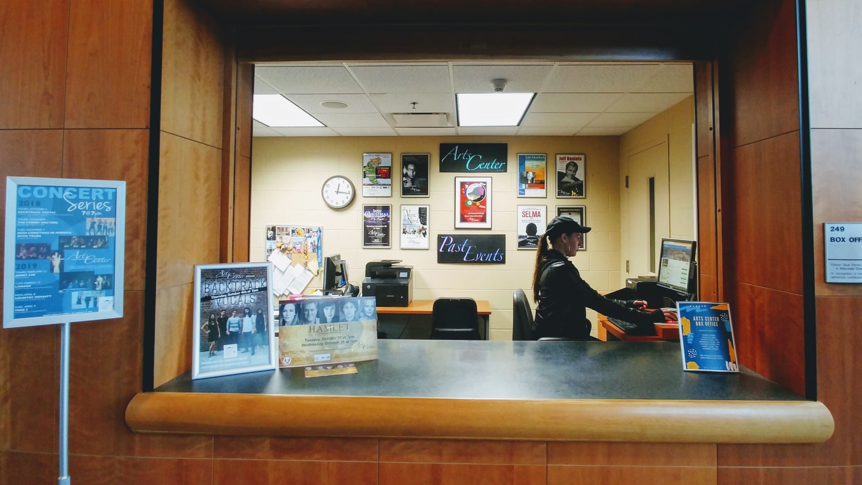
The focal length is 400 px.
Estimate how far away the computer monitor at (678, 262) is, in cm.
274.6
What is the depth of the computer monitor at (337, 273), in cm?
407.8
